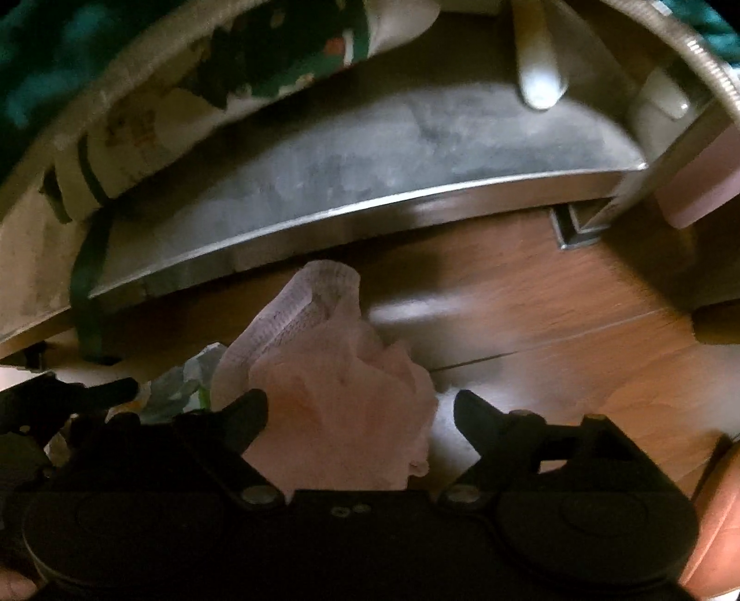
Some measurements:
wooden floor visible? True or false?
True.

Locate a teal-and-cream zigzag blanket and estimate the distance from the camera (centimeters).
This photo doesn't show any teal-and-cream zigzag blanket.

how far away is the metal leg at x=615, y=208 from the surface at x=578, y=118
Around 6.9 cm.

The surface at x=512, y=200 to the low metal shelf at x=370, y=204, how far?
Around 5.9 cm.

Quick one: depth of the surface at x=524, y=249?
Around 20.4 cm.

